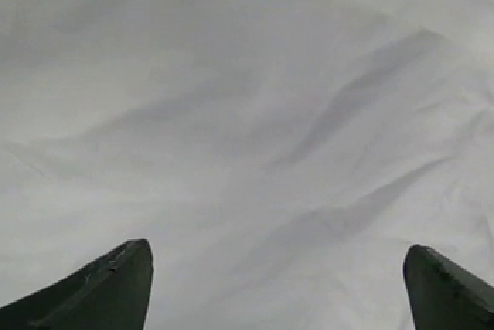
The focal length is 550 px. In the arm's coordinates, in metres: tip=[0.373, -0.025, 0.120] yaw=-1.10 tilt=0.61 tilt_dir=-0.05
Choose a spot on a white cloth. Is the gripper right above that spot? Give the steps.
White cloth: at (266, 57)
Spot straight below the gripper: (202, 146)
Error right in the picture ≈ 0.030 m
Error up in the picture ≈ 0.039 m
Picture right, in the arm's axes = (cos(yaw), sin(yaw)) = (cos(-1.10), sin(-1.10)) = (0.454, -0.891)
Picture up, in the arm's axes = (-sin(yaw), cos(yaw)) = (0.891, 0.454)
Move = error right · picture right + error up · picture up = 0.030 · (0.454, -0.891) + 0.039 · (0.891, 0.454) = (0.048, -0.009) m
New position = tip + move = (0.373, -0.025) + (0.048, -0.009) = (0.421, -0.034) m
Distance to move = √(0.048² + (-0.009)²) = 0.049 m
Lined up (within 0.02 m)? 0.049 ≥ 0.02, so no
